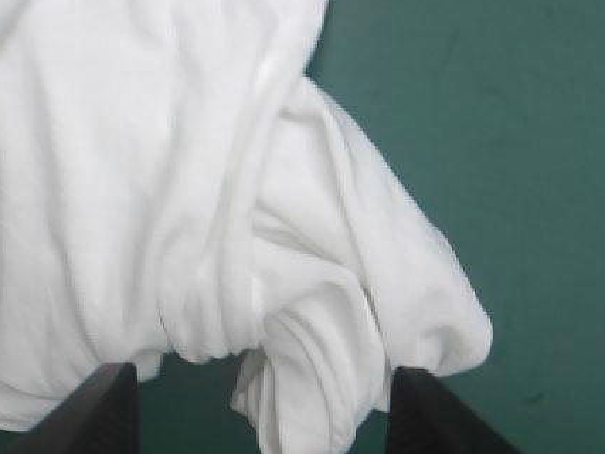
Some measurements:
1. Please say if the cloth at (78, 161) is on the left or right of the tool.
left
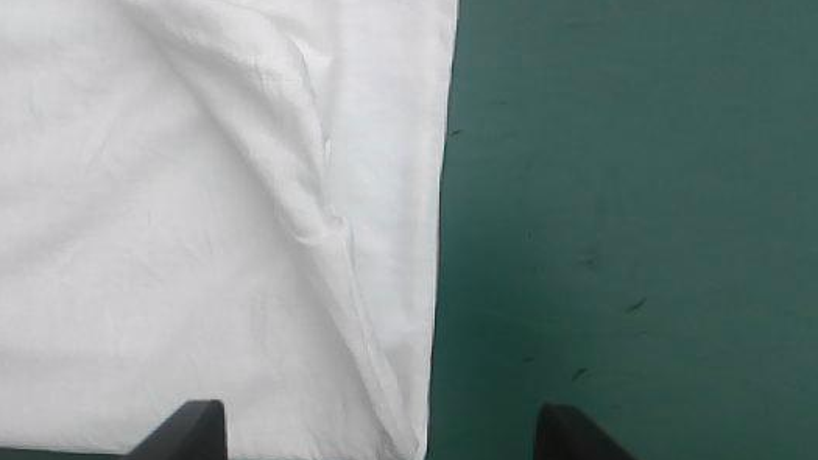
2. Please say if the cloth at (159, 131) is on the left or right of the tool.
left
